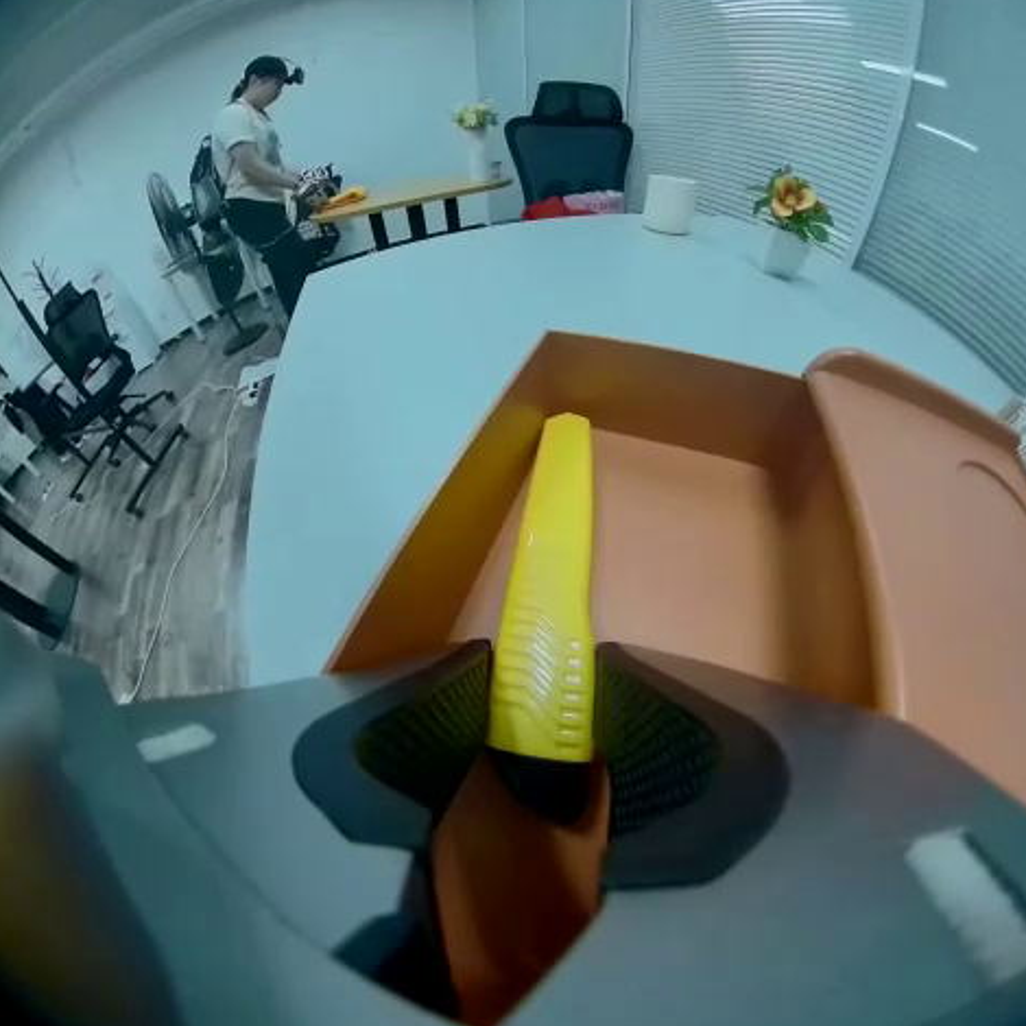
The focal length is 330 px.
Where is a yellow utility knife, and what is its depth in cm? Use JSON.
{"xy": [546, 586], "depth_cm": 10.9}
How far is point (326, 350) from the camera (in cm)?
24.9
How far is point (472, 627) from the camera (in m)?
0.121
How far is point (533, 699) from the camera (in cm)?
9.5
